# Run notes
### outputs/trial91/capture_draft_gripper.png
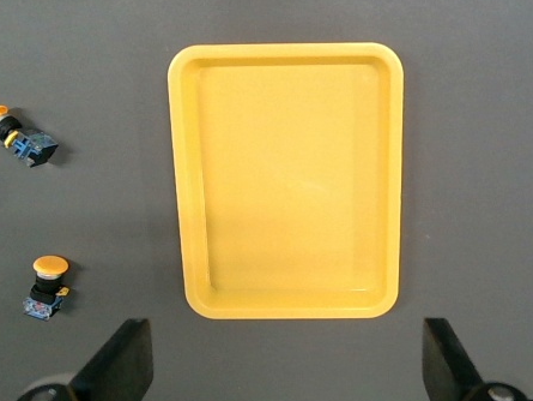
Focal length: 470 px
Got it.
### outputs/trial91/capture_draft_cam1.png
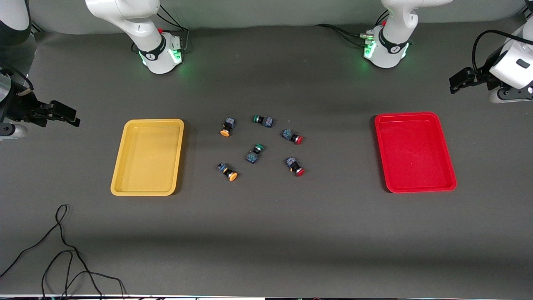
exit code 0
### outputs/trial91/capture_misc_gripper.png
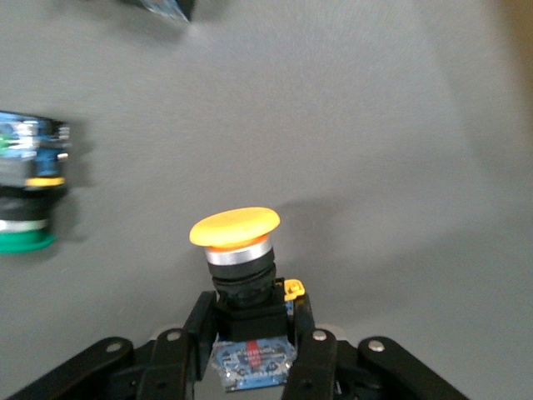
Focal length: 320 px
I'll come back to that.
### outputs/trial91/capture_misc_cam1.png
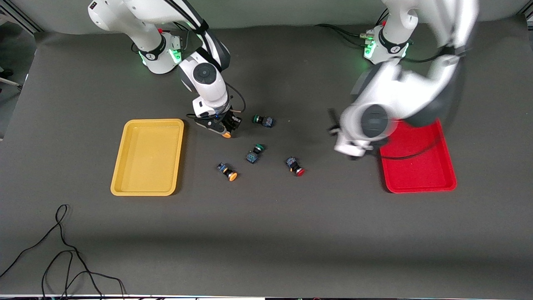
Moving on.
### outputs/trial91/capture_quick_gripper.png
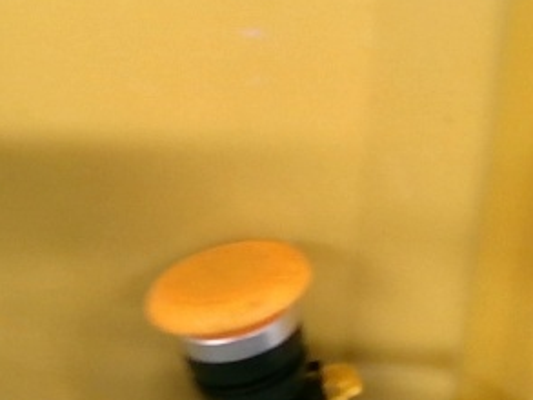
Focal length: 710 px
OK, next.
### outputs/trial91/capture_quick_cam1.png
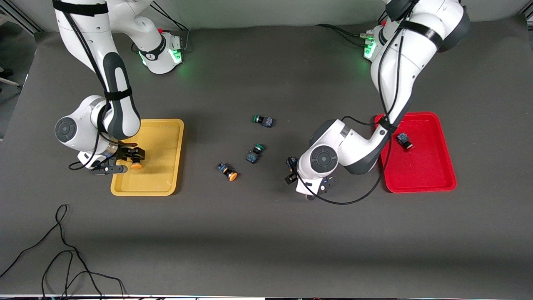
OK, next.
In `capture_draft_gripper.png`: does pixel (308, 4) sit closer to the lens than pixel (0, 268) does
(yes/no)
Yes.

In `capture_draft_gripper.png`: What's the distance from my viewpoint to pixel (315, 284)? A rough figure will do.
About 61 cm.

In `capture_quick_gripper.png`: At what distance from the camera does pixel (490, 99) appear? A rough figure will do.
About 18 cm.

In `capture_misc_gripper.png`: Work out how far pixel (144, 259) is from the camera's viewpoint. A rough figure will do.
About 21 cm.

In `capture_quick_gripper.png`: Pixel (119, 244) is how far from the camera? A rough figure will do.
About 18 cm.

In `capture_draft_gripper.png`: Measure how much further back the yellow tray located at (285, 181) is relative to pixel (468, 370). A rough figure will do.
About 46 cm.

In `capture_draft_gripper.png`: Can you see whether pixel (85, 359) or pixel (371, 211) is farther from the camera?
Pixel (85, 359).

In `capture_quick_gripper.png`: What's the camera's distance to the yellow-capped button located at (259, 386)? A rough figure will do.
About 16 cm.

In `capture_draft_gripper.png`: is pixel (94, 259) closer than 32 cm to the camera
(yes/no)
No.

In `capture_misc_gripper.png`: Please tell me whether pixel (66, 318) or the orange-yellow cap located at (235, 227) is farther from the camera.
Pixel (66, 318).

